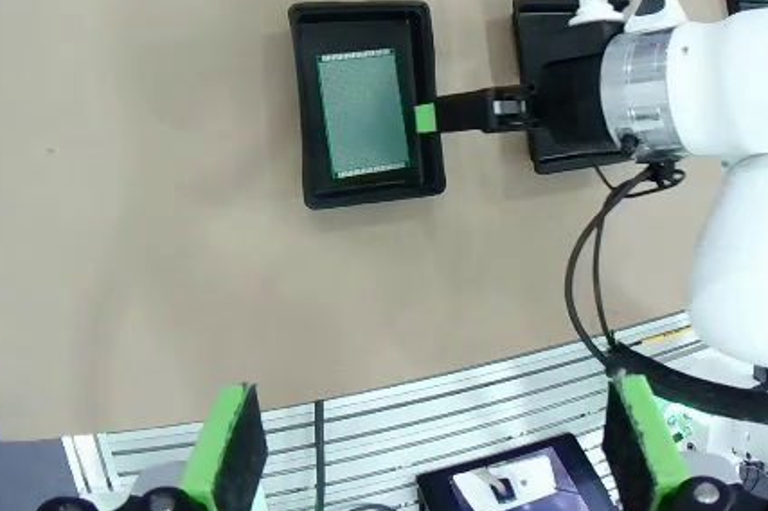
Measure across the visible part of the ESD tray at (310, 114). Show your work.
Real size: about 19.1 cm
Edges: (358, 2), (375, 203)
Apparent size = sqrt((375 - 358)^2 + (203 - 2)^2) = 202 px
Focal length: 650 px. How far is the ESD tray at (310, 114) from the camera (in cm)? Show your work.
Depth = focal length * real size / apparent size = 650 * 19.1 / 202 = 61.5 cm
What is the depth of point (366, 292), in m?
0.64
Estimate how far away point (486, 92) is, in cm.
44.7
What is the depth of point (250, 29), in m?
0.58
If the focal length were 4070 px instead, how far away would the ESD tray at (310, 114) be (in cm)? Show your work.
Depth = focal length * real size / apparent size = 4070 * 19.1 / 202 = 384.8 cm
